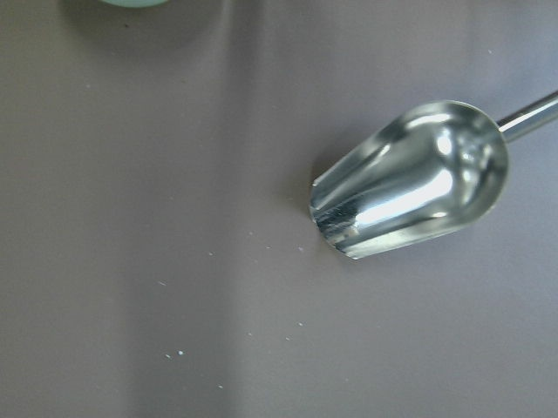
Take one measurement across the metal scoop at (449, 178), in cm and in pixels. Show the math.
Physical span ≈ 9.5 cm
Edges: (406, 112), (476, 218)
Span in the image = √((476 − 406)² + (218 − 112)²) = 127 px
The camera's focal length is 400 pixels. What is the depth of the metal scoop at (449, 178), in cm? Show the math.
Depth = focal length × physical span / span in the image = 400 × 9.5 / 127 = 29.9 cm
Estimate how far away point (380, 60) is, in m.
0.331
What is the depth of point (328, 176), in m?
0.316
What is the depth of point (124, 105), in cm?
33.1
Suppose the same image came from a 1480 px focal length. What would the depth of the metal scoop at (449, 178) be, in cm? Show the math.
Depth = focal length × physical span / span in the image = 1480 × 9.5 / 127 = 110.7 cm
